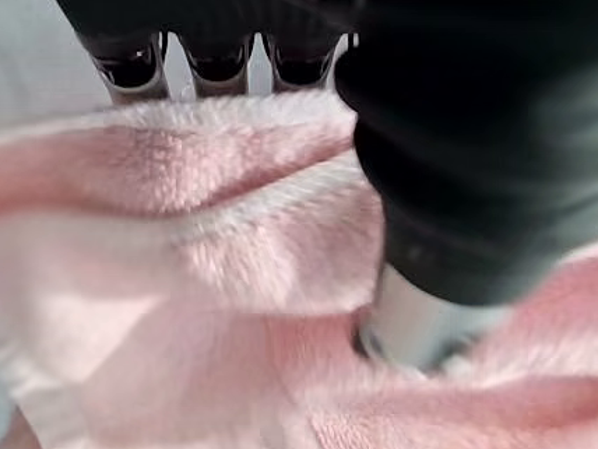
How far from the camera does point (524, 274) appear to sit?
0.079m

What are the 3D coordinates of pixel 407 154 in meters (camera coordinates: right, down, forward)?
(0.017, -0.011, 0.069)

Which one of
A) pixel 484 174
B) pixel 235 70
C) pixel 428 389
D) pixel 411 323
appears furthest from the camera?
pixel 428 389

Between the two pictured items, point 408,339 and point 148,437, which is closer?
point 408,339

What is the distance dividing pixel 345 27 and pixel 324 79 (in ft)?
0.187

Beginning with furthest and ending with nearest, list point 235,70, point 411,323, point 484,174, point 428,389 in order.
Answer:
point 428,389 → point 235,70 → point 411,323 → point 484,174

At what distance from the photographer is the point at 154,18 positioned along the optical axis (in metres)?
0.076

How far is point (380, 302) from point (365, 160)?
0.041 m

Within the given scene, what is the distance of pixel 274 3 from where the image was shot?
7.0 centimetres

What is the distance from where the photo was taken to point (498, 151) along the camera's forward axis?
0.059m

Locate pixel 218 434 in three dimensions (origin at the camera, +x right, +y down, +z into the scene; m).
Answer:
(-0.033, 0.085, 0.173)

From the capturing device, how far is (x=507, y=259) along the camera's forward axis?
7.5 cm

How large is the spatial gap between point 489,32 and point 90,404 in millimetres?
198

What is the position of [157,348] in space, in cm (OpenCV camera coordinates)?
(-6.0, 5.3, 18.0)

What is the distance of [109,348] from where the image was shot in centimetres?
18.1

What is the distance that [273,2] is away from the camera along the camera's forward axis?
0.070 metres

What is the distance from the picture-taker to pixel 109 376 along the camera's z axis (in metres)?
0.181

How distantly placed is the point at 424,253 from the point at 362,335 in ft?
0.177

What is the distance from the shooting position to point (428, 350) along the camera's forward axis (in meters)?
0.109

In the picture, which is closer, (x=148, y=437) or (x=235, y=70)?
(x=235, y=70)

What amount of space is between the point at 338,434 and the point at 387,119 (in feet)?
0.459

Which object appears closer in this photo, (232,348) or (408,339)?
(408,339)
